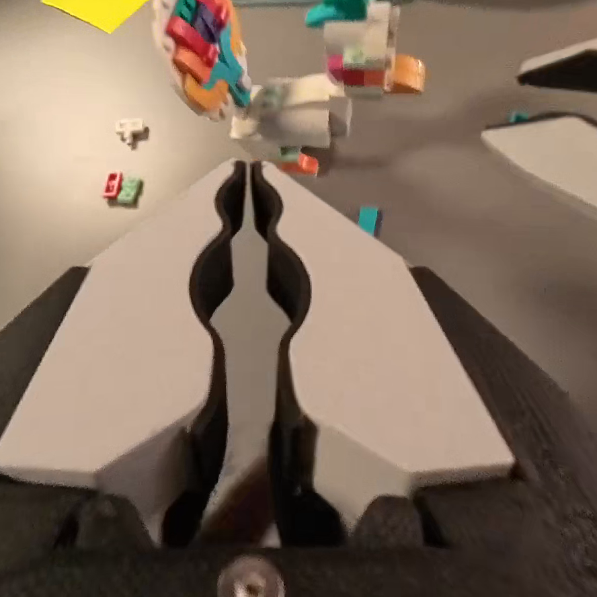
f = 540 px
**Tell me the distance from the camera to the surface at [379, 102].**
The surface at [379, 102] sits 288 mm from the camera.

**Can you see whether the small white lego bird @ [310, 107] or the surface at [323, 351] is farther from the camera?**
Looking at the small white lego bird @ [310, 107] and the surface at [323, 351], the one further back is the small white lego bird @ [310, 107].

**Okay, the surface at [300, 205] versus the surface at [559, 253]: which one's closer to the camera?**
Comparing the surface at [300, 205] and the surface at [559, 253], the smaller distance from the camera belongs to the surface at [300, 205].

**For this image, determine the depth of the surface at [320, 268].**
The range from the camera to the surface at [320, 268] is 97 mm.

